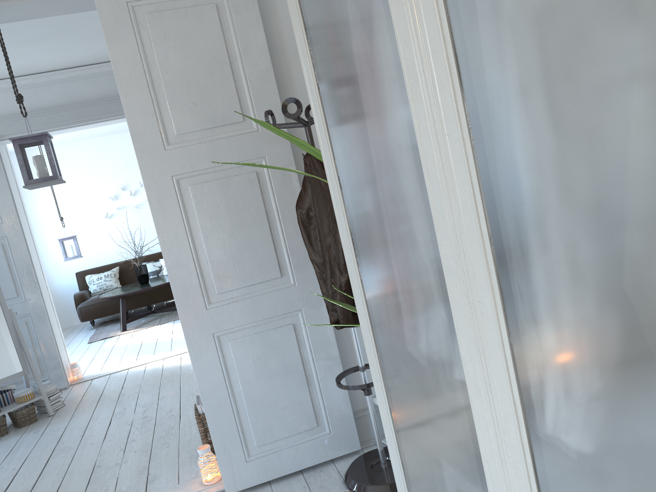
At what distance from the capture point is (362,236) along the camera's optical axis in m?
3.49

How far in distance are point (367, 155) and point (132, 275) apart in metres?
6.51

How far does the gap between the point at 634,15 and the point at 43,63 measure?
4.43 metres

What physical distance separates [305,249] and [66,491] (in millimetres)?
1927

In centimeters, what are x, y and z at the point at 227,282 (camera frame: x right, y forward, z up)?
(-45, 255, -12)

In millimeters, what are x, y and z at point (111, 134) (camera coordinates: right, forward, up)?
(-3420, 8986, 1923)

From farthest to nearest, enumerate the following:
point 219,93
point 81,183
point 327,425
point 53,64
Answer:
point 81,183
point 53,64
point 327,425
point 219,93

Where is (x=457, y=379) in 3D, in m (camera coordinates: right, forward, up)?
(0.68, 2.97, -0.64)

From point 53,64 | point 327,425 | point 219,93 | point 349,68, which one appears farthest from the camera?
point 53,64

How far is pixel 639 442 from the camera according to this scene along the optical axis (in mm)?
2300

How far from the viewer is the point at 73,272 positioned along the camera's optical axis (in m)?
8.99

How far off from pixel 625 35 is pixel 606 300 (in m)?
1.15

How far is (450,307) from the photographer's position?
3279mm

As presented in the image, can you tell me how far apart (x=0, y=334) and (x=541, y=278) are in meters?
4.04

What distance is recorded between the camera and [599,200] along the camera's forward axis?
2568 millimetres

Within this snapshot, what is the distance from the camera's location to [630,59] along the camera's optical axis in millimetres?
2463

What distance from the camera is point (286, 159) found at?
8.45ft

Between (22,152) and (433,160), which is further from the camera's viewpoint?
(22,152)

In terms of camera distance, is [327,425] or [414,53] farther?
[327,425]

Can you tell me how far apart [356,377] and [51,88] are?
410cm

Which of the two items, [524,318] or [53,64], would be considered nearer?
[524,318]

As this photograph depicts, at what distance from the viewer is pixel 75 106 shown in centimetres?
514

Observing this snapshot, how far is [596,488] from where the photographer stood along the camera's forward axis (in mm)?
2413
